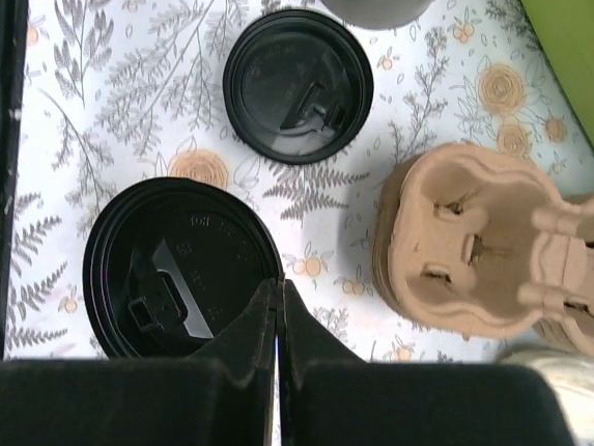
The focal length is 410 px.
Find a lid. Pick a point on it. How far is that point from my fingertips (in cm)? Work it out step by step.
Where the fingertips would meet: pixel (276, 294), depth ~ 14.9 cm
Lid: pixel (297, 82), depth ~ 25.6 cm
Ahead = object depth - fingertip depth = 25.6 - 14.9 = 10.7 cm
Right of the fingertips ~ 1.2 cm
Down from the fingertips ~ -12.0 cm
Straight-line distance = sqrt(ahead**2 + right**2 + down**2) = sqrt(10.7**2 + 1.2**2 + (-12.0)**2) = 16.1 cm
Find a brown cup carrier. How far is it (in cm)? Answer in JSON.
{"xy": [483, 253], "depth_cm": 26.7}
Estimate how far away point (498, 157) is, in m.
0.229
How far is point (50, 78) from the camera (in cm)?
25.9
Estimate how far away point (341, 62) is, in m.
0.257
